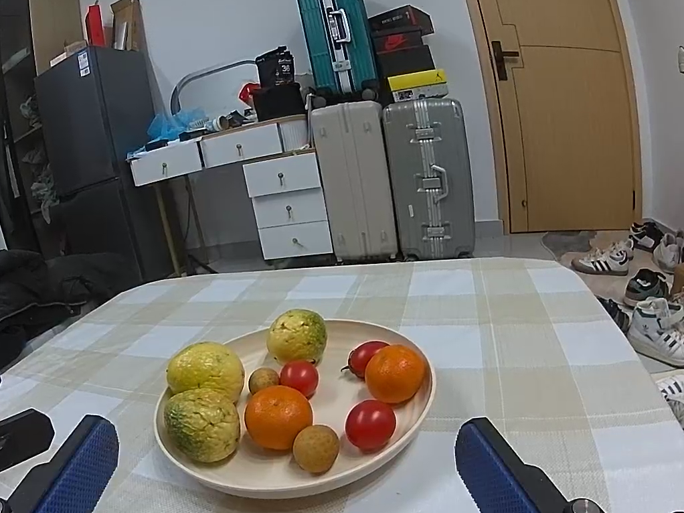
Picture this frame reflected across its vertical center line. On which side of the green fruit at <199, 418>, right or left, does the brown fruit at <318, 442> land? Answer: Left.
Someone named the side of the brown fruit at <318, 442> that the green fruit at <199, 418> is on and got it wrong. Which side did they name, right or left? Answer: Right.
